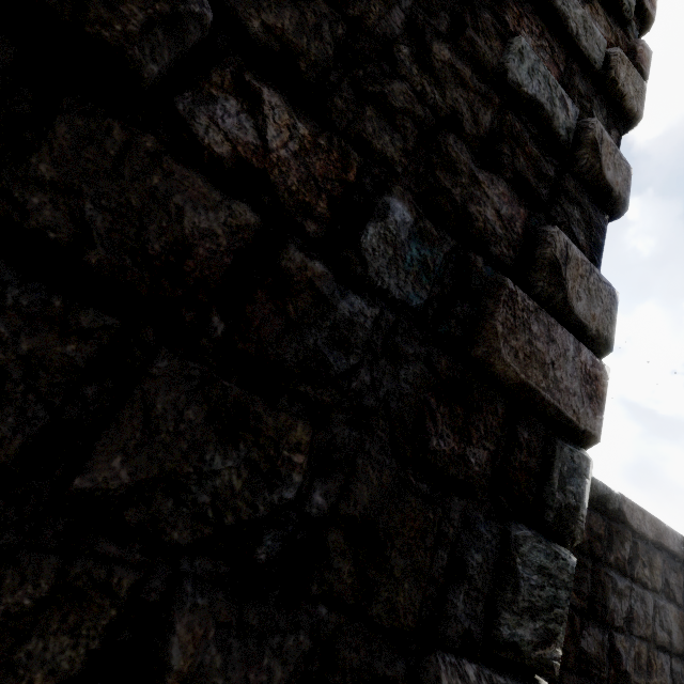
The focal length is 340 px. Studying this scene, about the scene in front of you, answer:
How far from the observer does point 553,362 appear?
1.29m

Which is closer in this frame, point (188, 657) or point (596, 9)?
point (188, 657)

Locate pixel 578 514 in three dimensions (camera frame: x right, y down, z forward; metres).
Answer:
(0.84, 0.61, 1.21)

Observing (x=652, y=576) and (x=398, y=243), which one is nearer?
(x=398, y=243)

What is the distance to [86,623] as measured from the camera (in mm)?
629

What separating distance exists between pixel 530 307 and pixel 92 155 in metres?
1.40

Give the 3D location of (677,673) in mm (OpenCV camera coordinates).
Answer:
(3136, 3106, 3201)

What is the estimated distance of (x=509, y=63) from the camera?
1.55 metres

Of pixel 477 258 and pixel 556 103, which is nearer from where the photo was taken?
pixel 477 258

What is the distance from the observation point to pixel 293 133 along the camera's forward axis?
1.02 meters

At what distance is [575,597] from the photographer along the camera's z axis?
9.13ft

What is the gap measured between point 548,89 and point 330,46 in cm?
121

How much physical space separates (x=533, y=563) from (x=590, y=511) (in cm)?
266

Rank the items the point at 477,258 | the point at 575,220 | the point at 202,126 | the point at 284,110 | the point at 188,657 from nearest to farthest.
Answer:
1. the point at 188,657
2. the point at 202,126
3. the point at 284,110
4. the point at 477,258
5. the point at 575,220

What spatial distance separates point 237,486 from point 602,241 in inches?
79.3

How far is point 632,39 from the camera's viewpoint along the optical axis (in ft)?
8.02

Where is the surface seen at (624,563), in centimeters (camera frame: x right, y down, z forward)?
(260, 204, 314)

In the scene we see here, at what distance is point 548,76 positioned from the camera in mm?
1704

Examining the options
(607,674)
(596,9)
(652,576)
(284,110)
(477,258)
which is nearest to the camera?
(284,110)

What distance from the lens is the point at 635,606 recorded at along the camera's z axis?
310cm

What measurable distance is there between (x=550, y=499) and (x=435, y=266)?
2.97 ft

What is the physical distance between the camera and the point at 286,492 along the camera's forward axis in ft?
2.72

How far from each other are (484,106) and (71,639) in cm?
210
